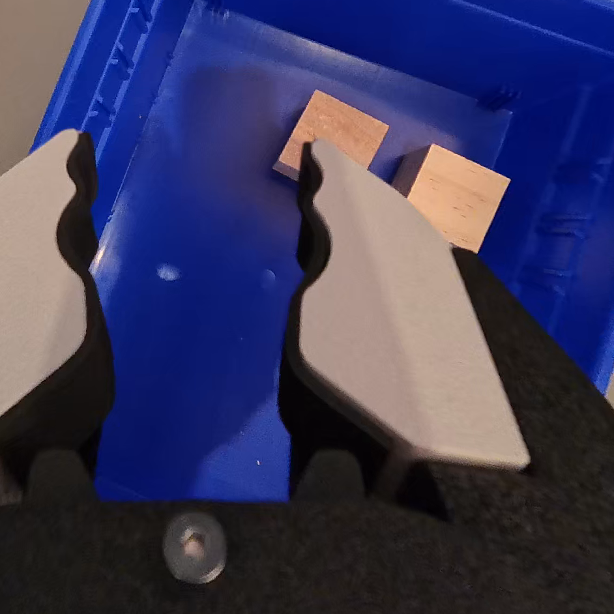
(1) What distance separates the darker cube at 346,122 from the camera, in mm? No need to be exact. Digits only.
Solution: 241
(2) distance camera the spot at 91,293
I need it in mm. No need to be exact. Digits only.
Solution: 78
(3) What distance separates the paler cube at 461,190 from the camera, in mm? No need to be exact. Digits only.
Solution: 254
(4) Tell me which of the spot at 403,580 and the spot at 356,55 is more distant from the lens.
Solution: spot at 356,55
